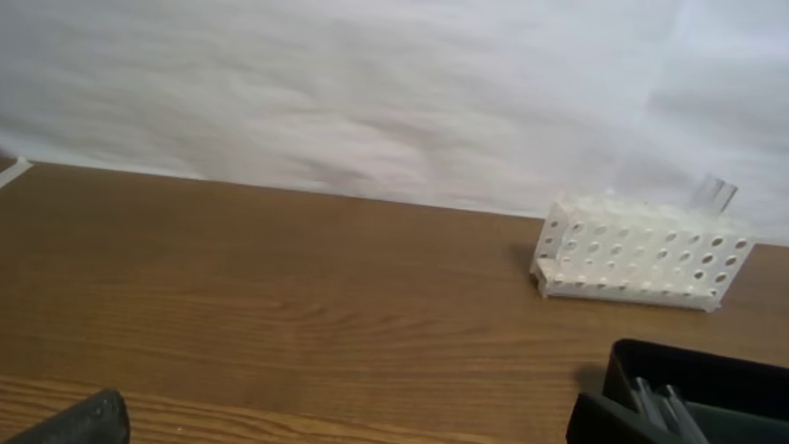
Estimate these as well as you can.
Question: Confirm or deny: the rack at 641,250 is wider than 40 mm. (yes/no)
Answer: Yes

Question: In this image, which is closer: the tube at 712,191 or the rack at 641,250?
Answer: rack

